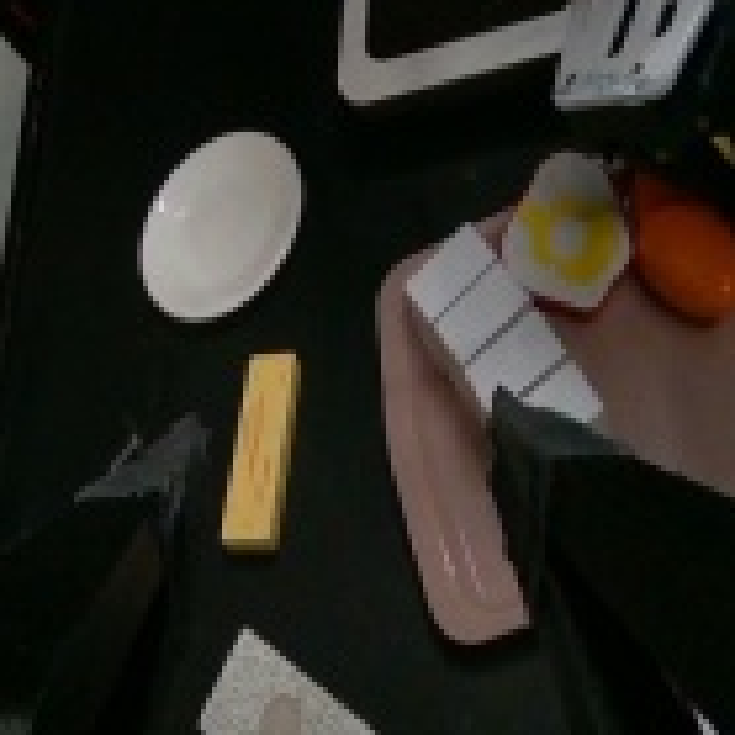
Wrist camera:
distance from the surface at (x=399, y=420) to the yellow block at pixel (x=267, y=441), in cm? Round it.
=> 7 cm.
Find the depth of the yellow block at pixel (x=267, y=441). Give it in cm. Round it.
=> 40 cm.
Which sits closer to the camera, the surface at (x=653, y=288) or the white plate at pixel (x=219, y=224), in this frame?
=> The surface at (x=653, y=288).
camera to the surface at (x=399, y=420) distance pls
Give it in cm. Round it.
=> 39 cm.
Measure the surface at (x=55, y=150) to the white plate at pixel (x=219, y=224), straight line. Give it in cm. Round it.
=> 17 cm.
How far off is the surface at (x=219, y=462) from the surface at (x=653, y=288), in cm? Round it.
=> 22 cm.
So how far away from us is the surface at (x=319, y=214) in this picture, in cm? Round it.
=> 47 cm.
